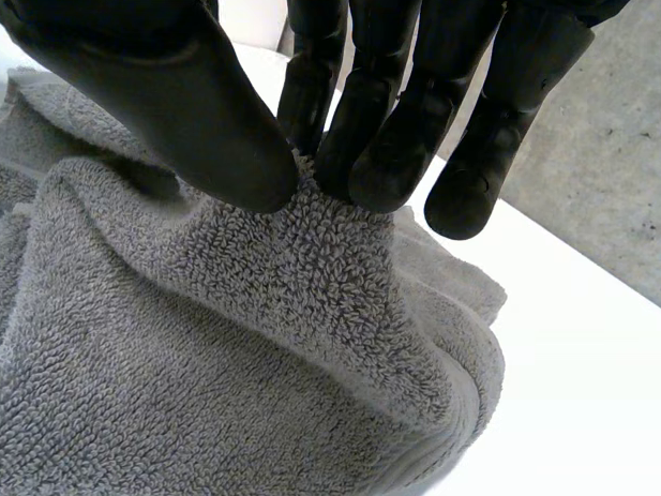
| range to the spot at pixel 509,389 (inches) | 15.1 |
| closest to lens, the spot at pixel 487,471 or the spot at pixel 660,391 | spot at pixel 487,471 |
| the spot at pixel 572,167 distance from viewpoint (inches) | 23.2 |
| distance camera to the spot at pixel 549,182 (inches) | 24.1 |
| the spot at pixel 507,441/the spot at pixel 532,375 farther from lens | spot at pixel 532,375 |
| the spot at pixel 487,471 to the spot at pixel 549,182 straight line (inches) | 17.3 |
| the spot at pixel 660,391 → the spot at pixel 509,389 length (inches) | 7.0 |
